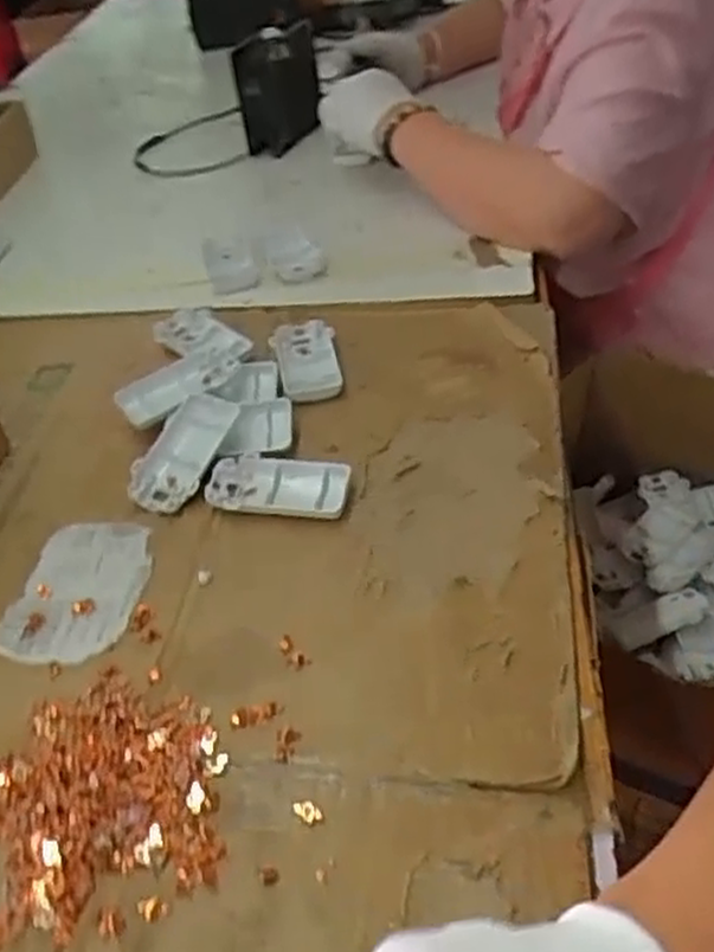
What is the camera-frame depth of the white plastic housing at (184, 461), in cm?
65.4
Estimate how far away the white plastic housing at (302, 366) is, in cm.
74.3
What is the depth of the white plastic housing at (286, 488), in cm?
63.5
